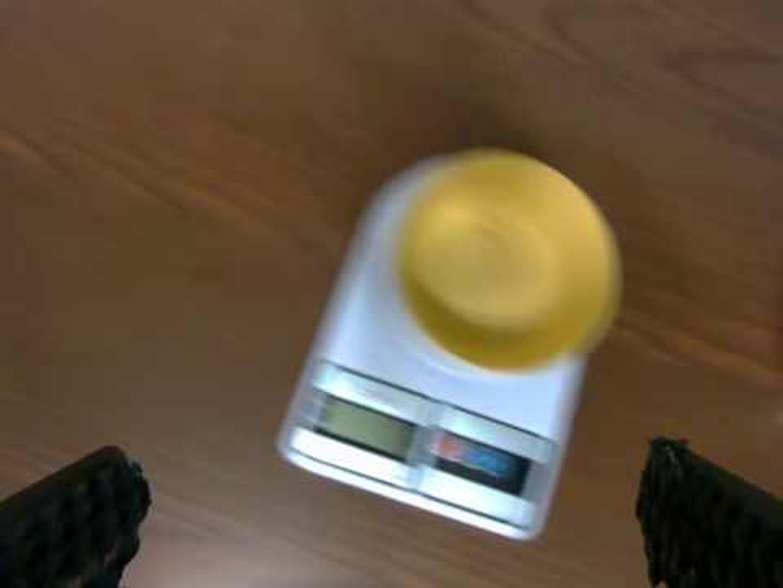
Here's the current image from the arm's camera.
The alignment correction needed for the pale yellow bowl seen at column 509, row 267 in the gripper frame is 7 centimetres to the right and 5 centimetres down.
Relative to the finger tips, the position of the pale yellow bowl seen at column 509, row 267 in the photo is higher.
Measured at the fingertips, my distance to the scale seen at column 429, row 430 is 22 centimetres.
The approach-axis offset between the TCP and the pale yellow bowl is 22 centimetres.
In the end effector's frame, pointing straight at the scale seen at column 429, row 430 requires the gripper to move down.
